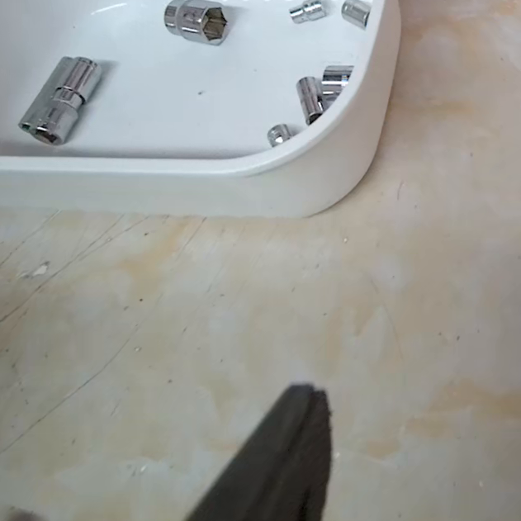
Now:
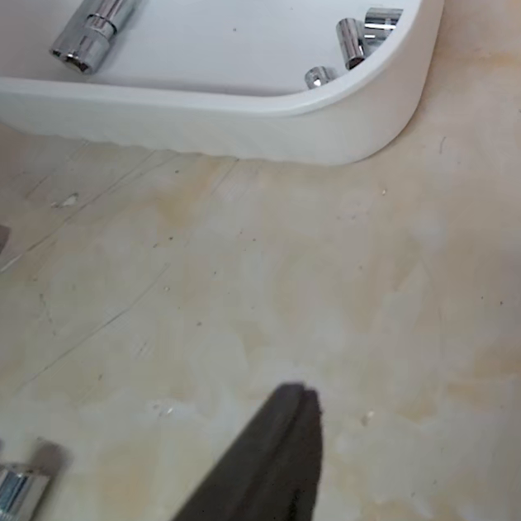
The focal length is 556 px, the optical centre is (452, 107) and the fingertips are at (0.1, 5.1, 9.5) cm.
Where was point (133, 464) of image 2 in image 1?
out of view
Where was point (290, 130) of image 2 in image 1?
[254, 188]
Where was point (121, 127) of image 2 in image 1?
[90, 195]
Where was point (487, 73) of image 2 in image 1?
[440, 120]
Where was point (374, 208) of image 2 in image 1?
[336, 256]
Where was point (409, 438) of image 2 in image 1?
[374, 475]
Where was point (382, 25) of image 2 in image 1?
[339, 81]
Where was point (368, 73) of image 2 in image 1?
[326, 128]
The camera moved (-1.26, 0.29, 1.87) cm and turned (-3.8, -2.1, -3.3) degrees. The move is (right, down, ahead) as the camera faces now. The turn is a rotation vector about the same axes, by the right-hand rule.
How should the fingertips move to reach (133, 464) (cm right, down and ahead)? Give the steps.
Same point in image 1: out of view, so can't triangulate
Estimated depth ~ 20.0 cm
Right of the camera ~ -11.5 cm
Down from the camera ~ 12.0 cm
From the fingertips = (right, down, depth) - fingertips = (-11.5, 12.0, 20.0) - (0.1, 5.1, 9.5) = (-11.6, 6.9, 10.5) cm
Between the fingers? no
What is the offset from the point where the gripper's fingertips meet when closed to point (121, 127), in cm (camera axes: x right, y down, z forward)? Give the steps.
Same point in image 1: (90, 195)
Lens distortion: small
With the camera's turn undone = (90, 195) rotated by (3.8, 2.1, 3.3) degrees = (117, 136)
Parallax in y = 136 - 127 = 9 px, too small to triangulate
Estimated depth ~ 25.2 cm
Right of the camera = (x - centre x) * depth / focal length = (121 - 452) * 25.2 / 556 = -15.0 cm
Down from the camera = (y - centre y) * depth / focal length = (127 - 107) * 25.2 / 556 = 0.9 cm
From the fingertips = (right, down, depth) - fingertips = (-15.0, 0.9, 25.2) - (0.1, 5.1, 9.5) = (-15.1, -4.2, 15.7) cm
Between the fingers? no
